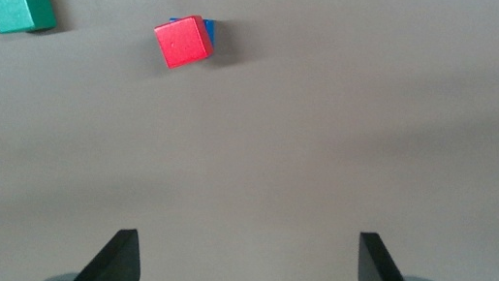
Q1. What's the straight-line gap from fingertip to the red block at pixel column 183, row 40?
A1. roughly 31.2 cm

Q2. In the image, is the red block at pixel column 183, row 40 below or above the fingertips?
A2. above

